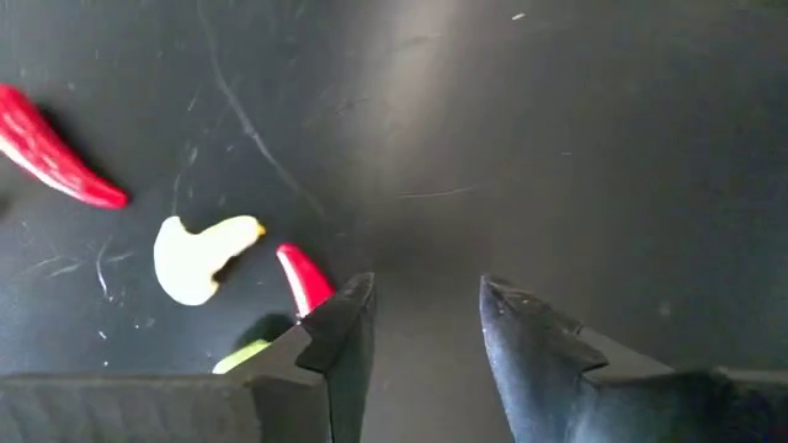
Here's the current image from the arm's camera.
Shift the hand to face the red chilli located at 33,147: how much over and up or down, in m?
0.125 m left; 0.036 m up.
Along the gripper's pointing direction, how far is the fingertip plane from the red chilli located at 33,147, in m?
0.028 m.
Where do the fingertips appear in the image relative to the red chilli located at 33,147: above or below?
Below.
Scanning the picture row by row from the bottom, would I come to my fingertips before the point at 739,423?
No.
